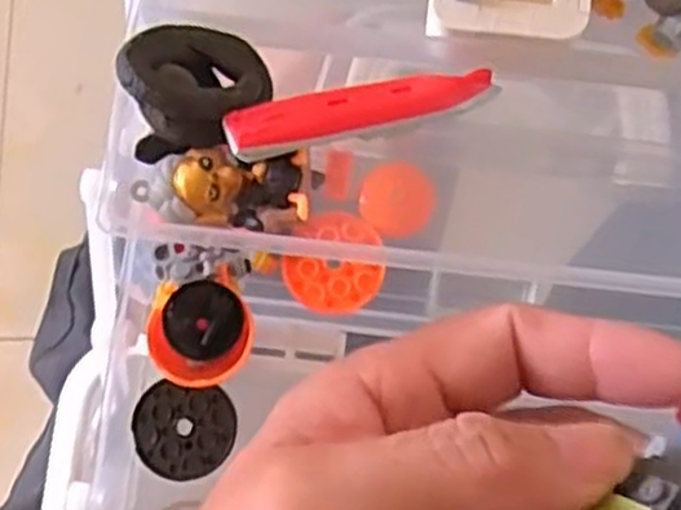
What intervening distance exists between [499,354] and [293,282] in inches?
3.24

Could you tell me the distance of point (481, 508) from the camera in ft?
0.611

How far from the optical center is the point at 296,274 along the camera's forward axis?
291 millimetres

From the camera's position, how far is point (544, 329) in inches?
9.08

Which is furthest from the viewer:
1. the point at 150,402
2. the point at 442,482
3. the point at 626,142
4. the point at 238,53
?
the point at 626,142

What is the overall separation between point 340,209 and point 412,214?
23 mm

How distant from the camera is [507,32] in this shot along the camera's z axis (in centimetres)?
24.5

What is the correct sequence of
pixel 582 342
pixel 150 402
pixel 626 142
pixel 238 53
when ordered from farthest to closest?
pixel 626 142
pixel 150 402
pixel 238 53
pixel 582 342

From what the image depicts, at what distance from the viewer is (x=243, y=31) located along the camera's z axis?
0.868 feet

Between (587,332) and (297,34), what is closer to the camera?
(587,332)

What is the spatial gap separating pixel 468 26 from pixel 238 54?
0.064 metres

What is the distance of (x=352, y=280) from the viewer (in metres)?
0.290

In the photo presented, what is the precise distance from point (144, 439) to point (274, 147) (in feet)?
0.336

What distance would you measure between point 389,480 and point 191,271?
0.398 ft

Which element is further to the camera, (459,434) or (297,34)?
(297,34)

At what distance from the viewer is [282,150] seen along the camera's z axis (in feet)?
0.808

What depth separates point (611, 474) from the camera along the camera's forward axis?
195mm

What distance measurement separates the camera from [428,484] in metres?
0.183

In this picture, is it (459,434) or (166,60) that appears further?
(166,60)

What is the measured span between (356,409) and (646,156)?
19.6 centimetres

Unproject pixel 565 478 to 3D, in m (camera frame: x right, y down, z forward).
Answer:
(0.046, 0.045, 0.191)

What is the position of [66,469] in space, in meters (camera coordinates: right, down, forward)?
(-0.084, 0.066, 0.292)

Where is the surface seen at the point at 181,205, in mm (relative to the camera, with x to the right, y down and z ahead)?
(-42, -13, 247)
